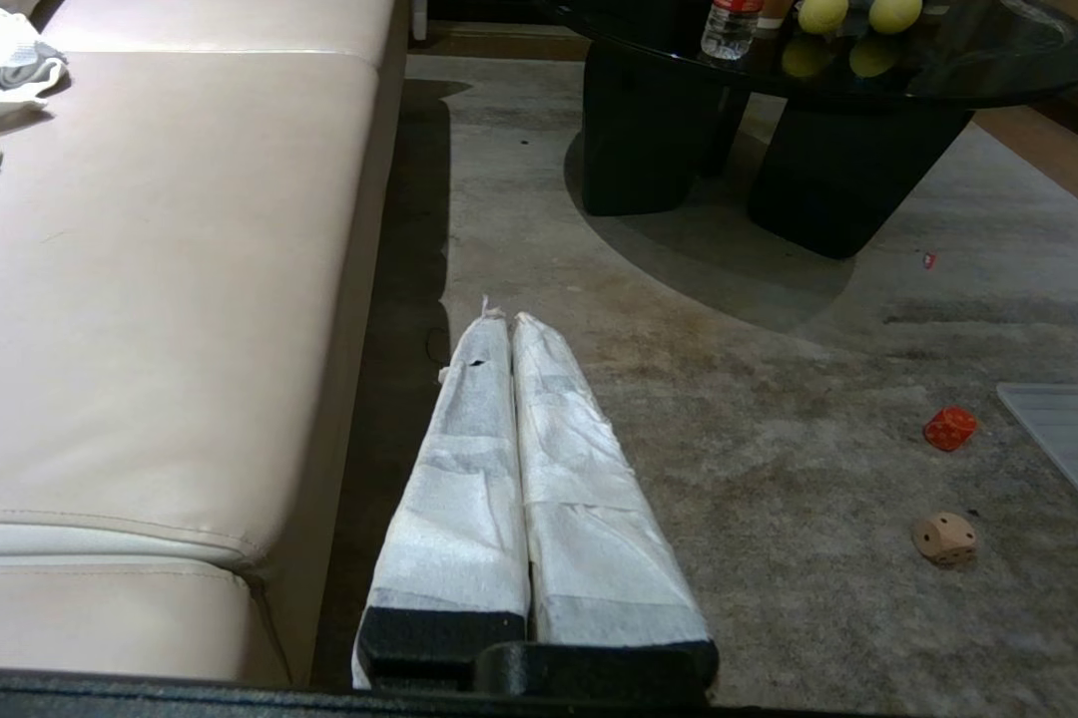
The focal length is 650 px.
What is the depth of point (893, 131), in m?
1.135
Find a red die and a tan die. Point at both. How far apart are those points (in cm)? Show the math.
Red die: pixel (950, 428), depth ≈ 95.3 cm
Tan die: pixel (945, 539), depth ≈ 81.8 cm
Offset across the image ≈ 17.2 cm
Depth offset = 95.3 − 81.8 = 13.5 cm
Distance = √(offset across the image² + depth offset²) = √(17.2² + 13.5²) = 21.9 cm
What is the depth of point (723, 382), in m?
1.068
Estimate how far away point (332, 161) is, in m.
0.670
